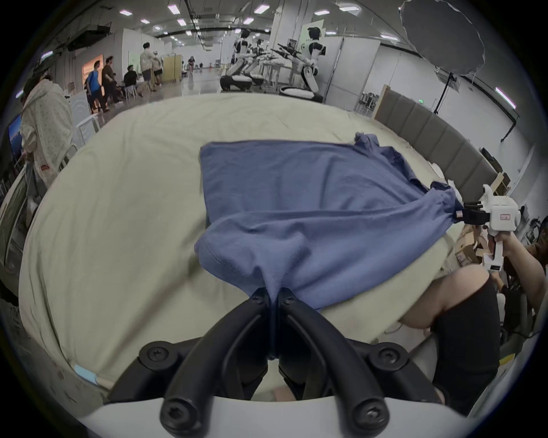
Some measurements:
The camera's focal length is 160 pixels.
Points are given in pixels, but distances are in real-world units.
point-to-point distance the spot at (337, 168)–the spot at (388, 306)	10 inches
farther from viewpoint the spot at (312, 130) vs the spot at (398, 286)	the spot at (312, 130)
the spot at (293, 99) distance from the spot at (359, 117)	21 inches
depth of the spot at (388, 306)	6 inches
the spot at (293, 99) depth from viewpoint	32 inches
the spot at (359, 117) depth value	37 inches
